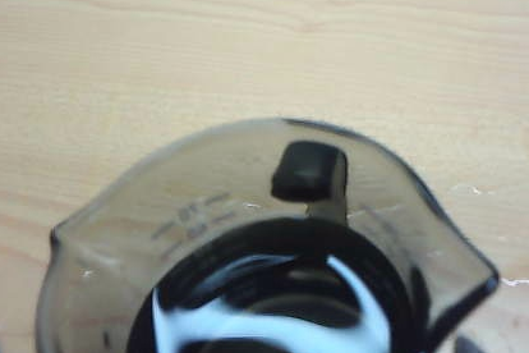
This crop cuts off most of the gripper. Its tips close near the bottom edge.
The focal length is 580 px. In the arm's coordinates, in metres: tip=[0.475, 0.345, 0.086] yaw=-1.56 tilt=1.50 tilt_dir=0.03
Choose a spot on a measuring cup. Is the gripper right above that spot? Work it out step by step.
Measuring cup: pixel (268, 276)
Going straight down, the gripper lands: below the picture
Offset right in the picture ~ 0.005 m
Offset up in the picture ~ 0.023 m
Picture right, in the arm's axes = (cos(yaw), sin(yaw)) = (cos(-1.56), sin(-1.56)) = (0.011, -1.000)
Picture up, in the arm's axes = (-sin(yaw), cos(yaw)) = (1.000, 0.011)
Move = offset right * picture right + offset up * picture up = 0.005 * (0.011, -1.000) + 0.023 * (1.000, 0.011) = (0.023, -0.005) m
Target = tip + move = (0.475, 0.345) + (0.023, -0.005) = (0.498, 0.340) m
Length of the move = sqrt(0.023**2 + (-0.005)**2) = 0.024 m
Lined up (within 0.02 m)? 0.024 >= 0.02, so no
